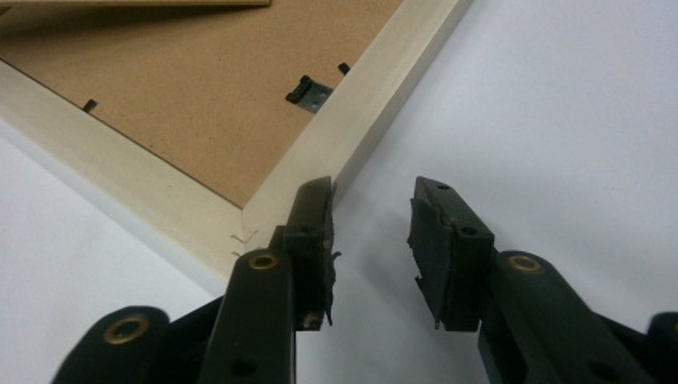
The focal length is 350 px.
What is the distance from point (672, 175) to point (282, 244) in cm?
15.2

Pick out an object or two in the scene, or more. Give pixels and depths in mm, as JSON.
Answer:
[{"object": "small metal retaining clips", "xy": [307, 90], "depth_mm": 143}]

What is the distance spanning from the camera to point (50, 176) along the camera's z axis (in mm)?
165

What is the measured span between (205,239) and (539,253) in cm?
11.7

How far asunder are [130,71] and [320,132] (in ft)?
0.364

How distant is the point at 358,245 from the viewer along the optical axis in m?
0.134

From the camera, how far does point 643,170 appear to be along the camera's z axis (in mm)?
135

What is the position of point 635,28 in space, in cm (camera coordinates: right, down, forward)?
(14.2, -7.9, 16.4)

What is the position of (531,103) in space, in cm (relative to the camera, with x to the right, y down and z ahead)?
(8.6, -4.0, 15.3)

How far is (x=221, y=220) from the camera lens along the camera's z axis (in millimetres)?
110

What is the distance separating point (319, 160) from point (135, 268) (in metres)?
0.090

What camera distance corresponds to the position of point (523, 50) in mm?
166

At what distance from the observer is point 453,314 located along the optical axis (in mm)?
77

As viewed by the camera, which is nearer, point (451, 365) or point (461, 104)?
point (451, 365)

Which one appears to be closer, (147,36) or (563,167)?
(563,167)

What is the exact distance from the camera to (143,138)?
0.145 meters

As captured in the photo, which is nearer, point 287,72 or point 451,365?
point 451,365

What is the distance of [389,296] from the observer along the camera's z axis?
0.411 feet
